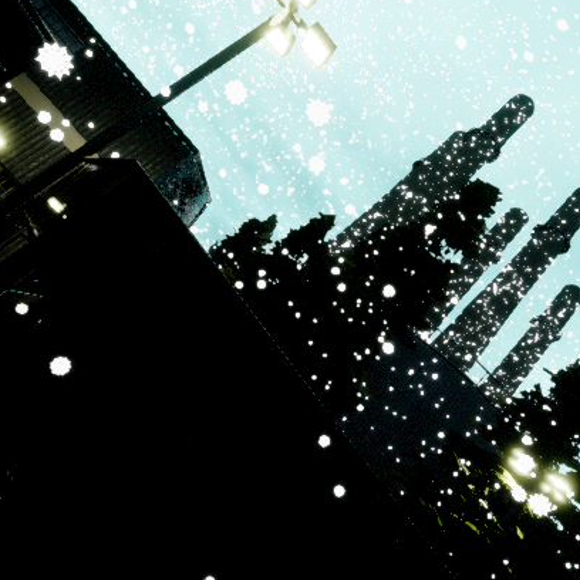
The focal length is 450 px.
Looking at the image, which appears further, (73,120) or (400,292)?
(400,292)

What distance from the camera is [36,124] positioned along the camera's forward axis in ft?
39.6

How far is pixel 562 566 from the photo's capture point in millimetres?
19381

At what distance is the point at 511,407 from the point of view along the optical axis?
1888 centimetres

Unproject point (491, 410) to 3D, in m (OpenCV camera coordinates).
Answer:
(10.77, 6.37, 24.19)

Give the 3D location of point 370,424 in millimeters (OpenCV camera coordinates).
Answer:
(4186, 6885, 23554)

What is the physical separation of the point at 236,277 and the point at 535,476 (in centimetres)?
1227

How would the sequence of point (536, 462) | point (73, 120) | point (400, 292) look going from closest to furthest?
point (73, 120)
point (536, 462)
point (400, 292)

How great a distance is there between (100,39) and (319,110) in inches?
489

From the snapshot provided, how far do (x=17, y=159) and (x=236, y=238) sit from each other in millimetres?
17403

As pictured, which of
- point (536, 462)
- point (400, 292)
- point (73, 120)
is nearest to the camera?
point (73, 120)

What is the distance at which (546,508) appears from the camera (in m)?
3.76

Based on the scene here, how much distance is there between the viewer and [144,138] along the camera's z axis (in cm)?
1283

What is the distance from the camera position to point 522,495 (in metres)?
5.48

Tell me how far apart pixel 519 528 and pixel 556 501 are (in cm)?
191

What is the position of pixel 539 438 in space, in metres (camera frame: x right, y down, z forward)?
(10.36, 6.13, 18.76)

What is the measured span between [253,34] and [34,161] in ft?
22.6

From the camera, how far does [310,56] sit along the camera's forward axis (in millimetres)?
9767

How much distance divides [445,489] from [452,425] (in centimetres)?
618

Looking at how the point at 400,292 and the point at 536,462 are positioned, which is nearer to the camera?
the point at 536,462

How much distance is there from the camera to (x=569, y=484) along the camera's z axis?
15462 mm

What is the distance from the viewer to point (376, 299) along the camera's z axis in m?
20.5
